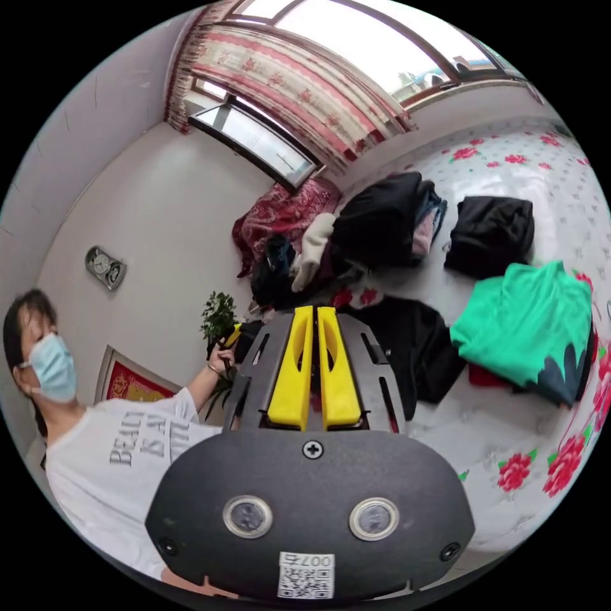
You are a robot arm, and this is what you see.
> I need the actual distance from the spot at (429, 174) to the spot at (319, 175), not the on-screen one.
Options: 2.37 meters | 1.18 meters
1.18 meters
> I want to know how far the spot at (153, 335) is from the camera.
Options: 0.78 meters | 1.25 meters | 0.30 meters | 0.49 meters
1.25 meters
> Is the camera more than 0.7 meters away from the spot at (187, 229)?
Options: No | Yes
Yes
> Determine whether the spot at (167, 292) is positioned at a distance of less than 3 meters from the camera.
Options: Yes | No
Yes
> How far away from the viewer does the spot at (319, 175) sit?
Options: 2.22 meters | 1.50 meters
1.50 meters
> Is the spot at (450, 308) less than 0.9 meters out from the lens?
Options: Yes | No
Yes
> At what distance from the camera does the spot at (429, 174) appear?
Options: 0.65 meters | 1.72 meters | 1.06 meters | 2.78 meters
0.65 meters
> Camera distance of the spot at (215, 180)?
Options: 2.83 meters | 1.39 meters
1.39 meters
